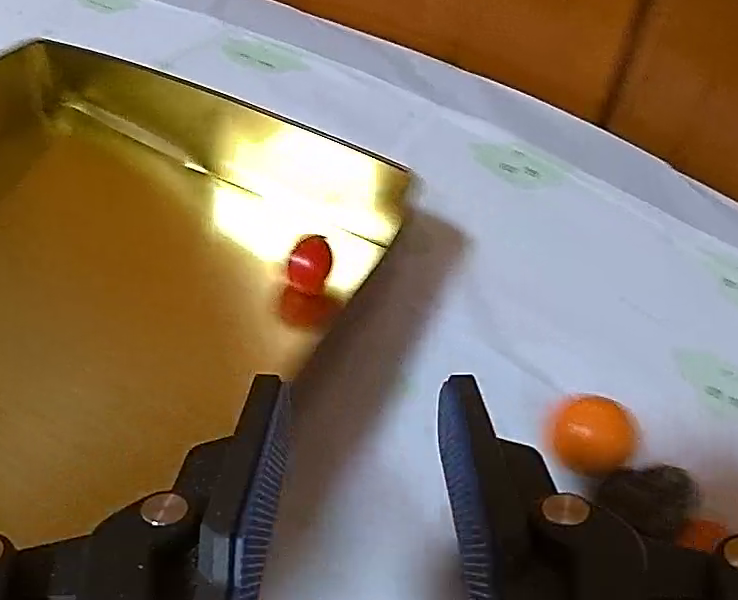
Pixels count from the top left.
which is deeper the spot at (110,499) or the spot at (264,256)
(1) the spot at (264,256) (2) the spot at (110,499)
(1) the spot at (264,256)
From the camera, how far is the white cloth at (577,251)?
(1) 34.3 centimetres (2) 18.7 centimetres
(1) 34.3 centimetres
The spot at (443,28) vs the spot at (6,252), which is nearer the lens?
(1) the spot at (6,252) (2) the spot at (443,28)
(1) the spot at (6,252)
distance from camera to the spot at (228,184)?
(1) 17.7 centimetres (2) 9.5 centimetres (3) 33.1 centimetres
(3) 33.1 centimetres
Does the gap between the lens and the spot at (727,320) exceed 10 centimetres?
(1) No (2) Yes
(2) Yes
